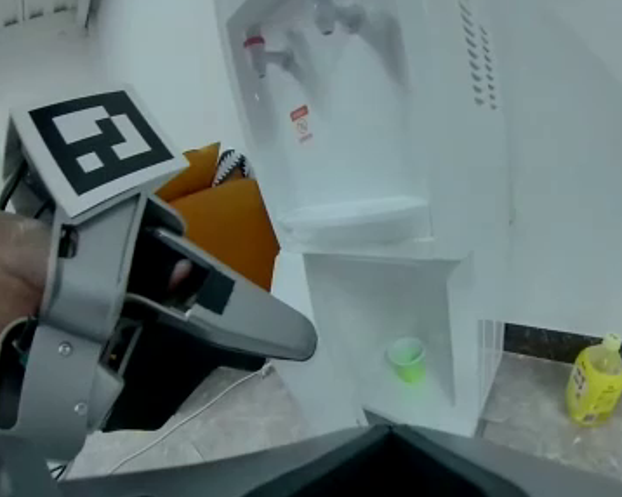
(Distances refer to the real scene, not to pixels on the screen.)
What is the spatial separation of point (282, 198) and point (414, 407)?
0.436 m

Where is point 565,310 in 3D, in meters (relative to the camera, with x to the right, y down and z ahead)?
(0.502, 0.106, 0.354)

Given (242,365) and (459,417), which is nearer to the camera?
(242,365)

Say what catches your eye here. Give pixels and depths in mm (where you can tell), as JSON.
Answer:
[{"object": "cabinet", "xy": [388, 317]}, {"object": "green cup", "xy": [409, 364], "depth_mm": 429}]

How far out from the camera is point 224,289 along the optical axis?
0.406 ft

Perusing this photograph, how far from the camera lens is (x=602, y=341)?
300 millimetres

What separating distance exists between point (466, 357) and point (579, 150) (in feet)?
1.267

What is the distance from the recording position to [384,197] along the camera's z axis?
291 mm

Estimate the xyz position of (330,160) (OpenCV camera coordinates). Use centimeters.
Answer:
(2.2, -10.9, 33.1)

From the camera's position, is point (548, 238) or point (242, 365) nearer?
point (242, 365)

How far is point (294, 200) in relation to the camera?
405mm

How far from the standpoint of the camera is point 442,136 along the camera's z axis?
19.7cm

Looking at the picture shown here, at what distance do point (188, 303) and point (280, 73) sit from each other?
334mm

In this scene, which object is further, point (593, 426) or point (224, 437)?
point (224, 437)

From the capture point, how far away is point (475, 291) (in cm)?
25.7

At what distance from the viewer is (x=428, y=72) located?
18.3 centimetres

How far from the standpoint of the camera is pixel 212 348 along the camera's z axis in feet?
0.420

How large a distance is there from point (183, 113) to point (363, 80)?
1141 mm
